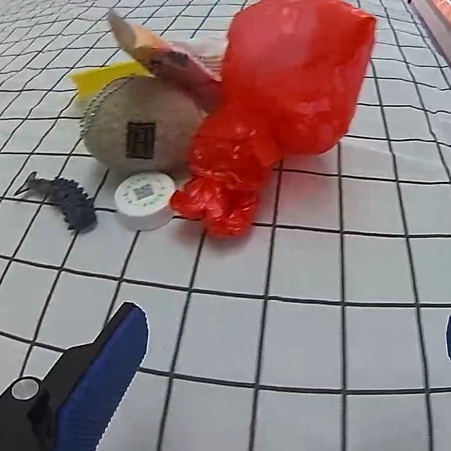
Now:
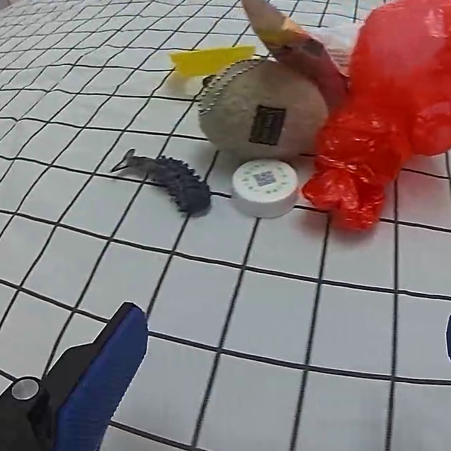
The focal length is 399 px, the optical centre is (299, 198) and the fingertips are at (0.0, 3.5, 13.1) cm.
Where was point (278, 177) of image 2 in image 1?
[156, 189]
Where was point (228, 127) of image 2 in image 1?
[105, 145]
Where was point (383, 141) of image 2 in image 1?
[245, 147]
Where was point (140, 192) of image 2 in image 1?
[39, 213]
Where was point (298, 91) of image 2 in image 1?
[166, 104]
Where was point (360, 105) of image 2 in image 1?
[229, 111]
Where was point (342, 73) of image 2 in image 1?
[216, 79]
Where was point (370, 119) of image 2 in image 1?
[234, 125]
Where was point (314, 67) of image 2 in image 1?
[184, 78]
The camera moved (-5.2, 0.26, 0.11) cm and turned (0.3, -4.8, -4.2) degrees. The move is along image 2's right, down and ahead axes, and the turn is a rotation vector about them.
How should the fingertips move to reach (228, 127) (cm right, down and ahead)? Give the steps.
Match in image 1: (105, 145)
Lens distortion: too large to triangulate
Depth by eye ≈ 21.8 cm
Right of the camera ≈ -4.0 cm
Down from the camera ≈ -4.0 cm
From the fingertips = (right, down, depth) − fingertips = (-4.0, -4.0, 21.8) − (0.0, 3.5, 13.1) = (-4.0, -7.5, 8.7) cm
Between the fingers? no
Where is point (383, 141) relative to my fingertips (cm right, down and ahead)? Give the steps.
Match in image 1: (245, 147)
Lens distortion: small
Corrected for the turn = (245, 147) rotated by (-0.3, 4.8, 4.2) degrees = (282, 147)
Disparity in x = 282 − 383 = -101 px
Pixels from centre = 282 − 299 = -17 px
Depth = (focal length × move right − pixels from centre × move ahead) ÷ disparity = (399 × (-5.2) − (-17) × 0.11) ÷ (-101) = (-2074.8 − (-1.87)) ÷ (-101) = -2072.93 ÷ (-101) = 20.5 cm
Right of the camera = (x − centre x) × depth ÷ focal length = (383 − 299) × 20.5 ÷ 399 = 4.3 cm
Down from the camera = (y − centre y) × depth ÷ focal length = (141 − 198) × 20.5 ÷ 399 = -2.9 cm
From the fingertips = (right, down, depth) − fingertips = (4.3, -2.9, 20.5) − (0.0, 3.5, 13.1) = (4.3, -6.4, 7.4) cm
Between the fingers? no
